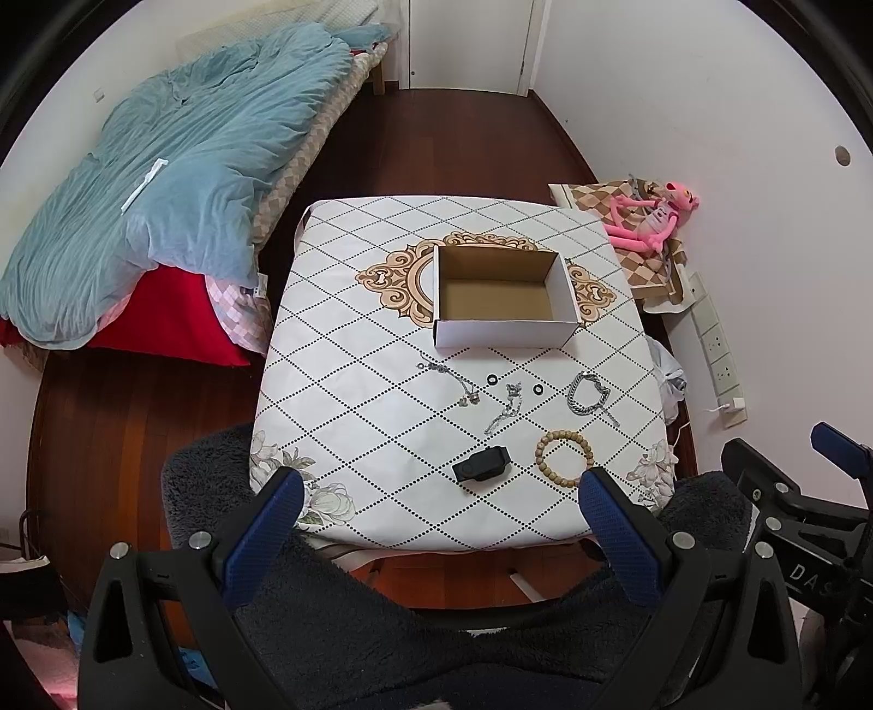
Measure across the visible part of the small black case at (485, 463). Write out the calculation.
Actual span ~ 6.2 cm
Edge pixels: (455, 476), (508, 455)
Span in pixels = sqrt((508 - 455)**2 + (476 - 455)**2) = 57 px
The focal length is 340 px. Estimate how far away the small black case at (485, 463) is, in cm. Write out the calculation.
Depth = focal length * actual span / span in pixels = 340 * 6.2 / 57 = 37.0 cm
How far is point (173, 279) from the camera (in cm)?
46.4
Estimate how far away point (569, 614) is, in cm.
27.4
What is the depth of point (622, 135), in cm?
94.1
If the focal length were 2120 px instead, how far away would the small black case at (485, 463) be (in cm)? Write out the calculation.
Depth = focal length * actual span / span in pixels = 2120 * 6.2 / 57 = 230.6 cm
